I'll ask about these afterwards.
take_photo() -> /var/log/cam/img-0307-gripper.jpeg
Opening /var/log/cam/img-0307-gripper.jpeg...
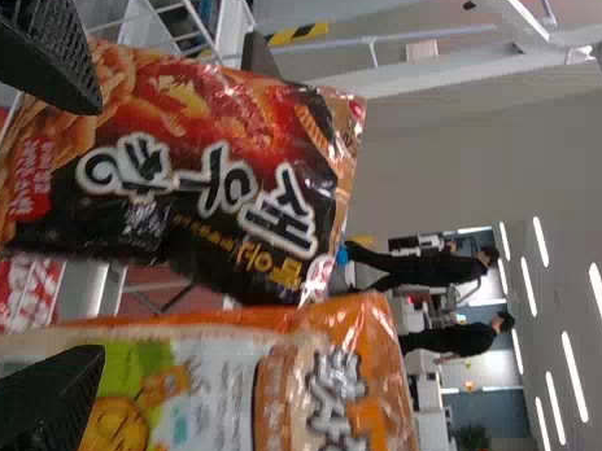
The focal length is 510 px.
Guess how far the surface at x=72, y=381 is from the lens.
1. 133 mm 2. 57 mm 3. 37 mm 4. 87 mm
1. 133 mm
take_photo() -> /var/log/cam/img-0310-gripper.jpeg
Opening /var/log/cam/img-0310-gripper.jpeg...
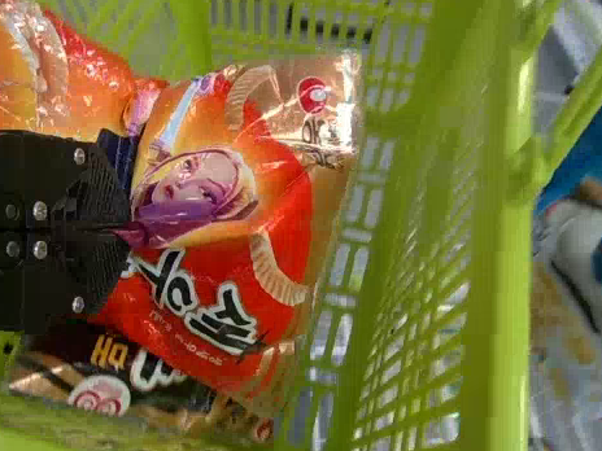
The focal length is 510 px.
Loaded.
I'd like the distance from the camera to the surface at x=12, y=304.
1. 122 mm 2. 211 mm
1. 122 mm
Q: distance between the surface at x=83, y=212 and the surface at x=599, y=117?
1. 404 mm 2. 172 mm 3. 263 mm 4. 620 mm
1. 404 mm
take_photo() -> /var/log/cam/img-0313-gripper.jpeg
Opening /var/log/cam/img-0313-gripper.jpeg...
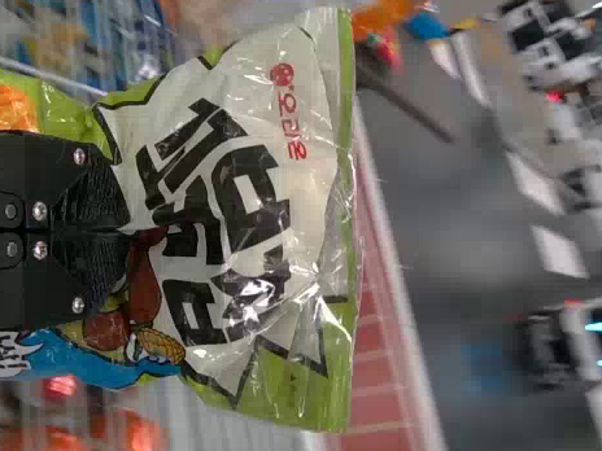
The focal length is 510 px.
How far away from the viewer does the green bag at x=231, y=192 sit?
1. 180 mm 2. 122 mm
1. 180 mm
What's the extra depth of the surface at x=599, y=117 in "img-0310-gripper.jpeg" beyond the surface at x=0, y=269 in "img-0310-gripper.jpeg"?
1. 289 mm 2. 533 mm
1. 289 mm
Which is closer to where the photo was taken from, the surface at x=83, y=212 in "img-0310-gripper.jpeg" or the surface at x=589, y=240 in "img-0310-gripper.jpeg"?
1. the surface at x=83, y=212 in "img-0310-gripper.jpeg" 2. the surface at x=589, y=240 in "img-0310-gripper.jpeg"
1. the surface at x=83, y=212 in "img-0310-gripper.jpeg"
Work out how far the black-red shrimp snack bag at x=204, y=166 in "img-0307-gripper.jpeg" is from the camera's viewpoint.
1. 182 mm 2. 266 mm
2. 266 mm
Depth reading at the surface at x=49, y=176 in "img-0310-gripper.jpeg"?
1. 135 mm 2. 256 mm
1. 135 mm
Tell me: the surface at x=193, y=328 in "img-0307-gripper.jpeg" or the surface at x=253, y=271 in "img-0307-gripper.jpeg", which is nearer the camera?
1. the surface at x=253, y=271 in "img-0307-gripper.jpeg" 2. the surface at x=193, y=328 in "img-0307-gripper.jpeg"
2. the surface at x=193, y=328 in "img-0307-gripper.jpeg"
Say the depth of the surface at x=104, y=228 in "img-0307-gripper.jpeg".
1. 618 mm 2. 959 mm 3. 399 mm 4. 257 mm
4. 257 mm
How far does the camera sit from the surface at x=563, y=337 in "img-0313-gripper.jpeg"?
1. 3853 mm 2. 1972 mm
1. 3853 mm
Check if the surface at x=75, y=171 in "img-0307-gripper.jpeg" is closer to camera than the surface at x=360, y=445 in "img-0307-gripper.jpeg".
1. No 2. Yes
1. No
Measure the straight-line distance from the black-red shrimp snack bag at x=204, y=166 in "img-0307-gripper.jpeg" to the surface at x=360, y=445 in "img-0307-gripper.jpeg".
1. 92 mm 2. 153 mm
2. 153 mm
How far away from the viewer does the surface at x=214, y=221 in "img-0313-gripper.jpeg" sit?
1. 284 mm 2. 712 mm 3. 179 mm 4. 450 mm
3. 179 mm
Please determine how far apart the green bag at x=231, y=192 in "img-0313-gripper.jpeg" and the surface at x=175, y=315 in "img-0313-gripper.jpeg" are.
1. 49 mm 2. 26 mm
1. 49 mm
